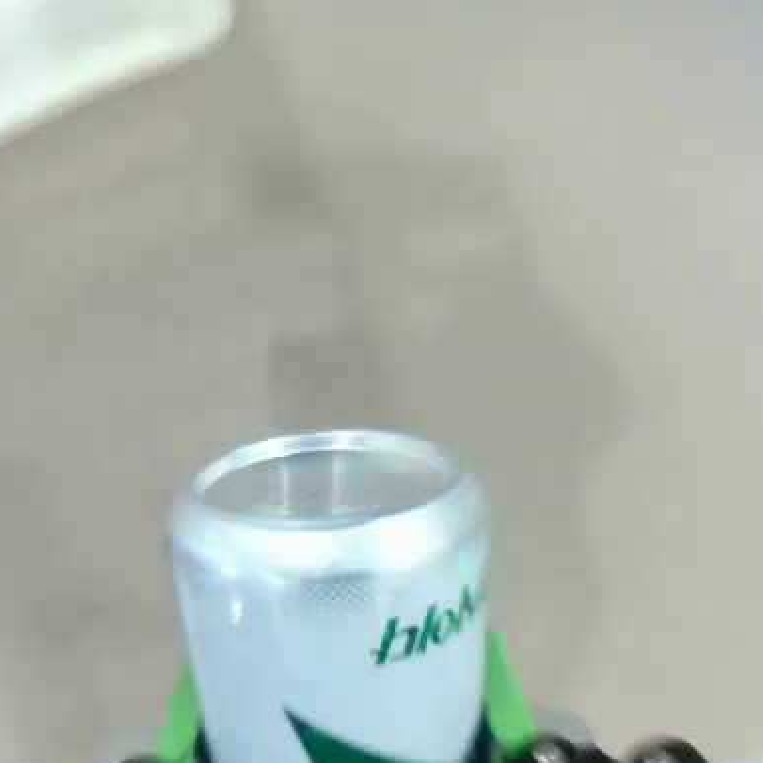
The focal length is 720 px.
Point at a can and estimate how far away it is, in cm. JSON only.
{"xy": [328, 551], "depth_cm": 9.5}
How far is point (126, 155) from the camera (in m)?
0.223
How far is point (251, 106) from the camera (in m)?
0.215
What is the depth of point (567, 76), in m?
0.202
